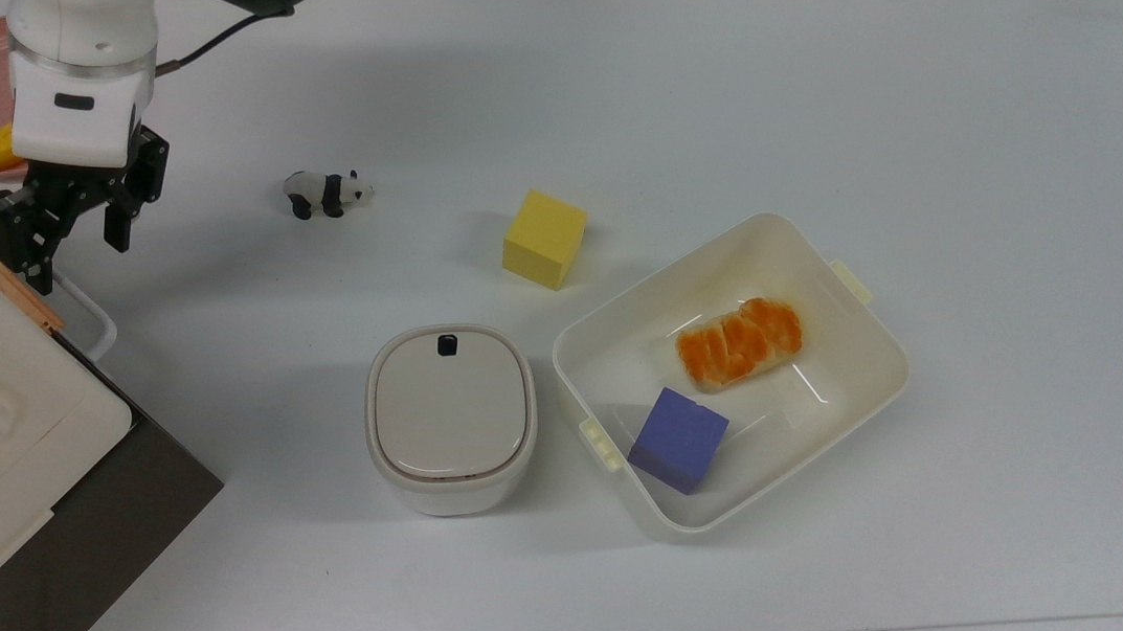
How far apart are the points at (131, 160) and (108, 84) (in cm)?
9.0
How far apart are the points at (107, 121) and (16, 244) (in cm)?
14.4
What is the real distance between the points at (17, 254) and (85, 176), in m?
0.079
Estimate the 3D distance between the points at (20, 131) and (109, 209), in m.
0.205
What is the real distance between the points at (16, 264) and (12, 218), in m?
0.048
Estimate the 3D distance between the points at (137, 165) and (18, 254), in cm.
11.7
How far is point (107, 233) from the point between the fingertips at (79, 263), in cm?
3.5
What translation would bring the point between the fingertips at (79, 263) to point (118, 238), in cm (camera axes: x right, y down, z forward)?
2.4, -2.0, 1.7
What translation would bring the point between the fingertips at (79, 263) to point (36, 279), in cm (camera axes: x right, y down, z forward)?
-1.1, 1.3, -4.4
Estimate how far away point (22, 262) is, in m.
0.658
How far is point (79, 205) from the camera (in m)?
0.661
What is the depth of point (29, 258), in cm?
67.1
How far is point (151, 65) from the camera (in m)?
0.601
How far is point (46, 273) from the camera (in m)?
0.692
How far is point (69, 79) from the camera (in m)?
0.564
